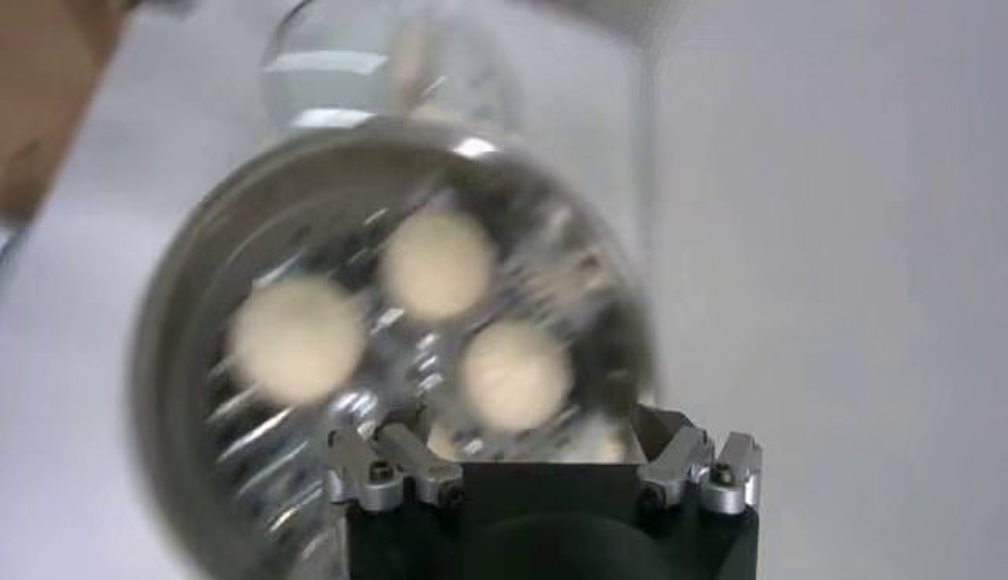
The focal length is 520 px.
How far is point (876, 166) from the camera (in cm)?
39.5
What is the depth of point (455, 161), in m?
0.367
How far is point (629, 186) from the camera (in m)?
0.691
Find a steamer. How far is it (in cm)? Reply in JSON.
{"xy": [189, 317], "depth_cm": 29.9}
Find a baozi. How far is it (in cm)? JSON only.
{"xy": [438, 262], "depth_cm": 35.9}
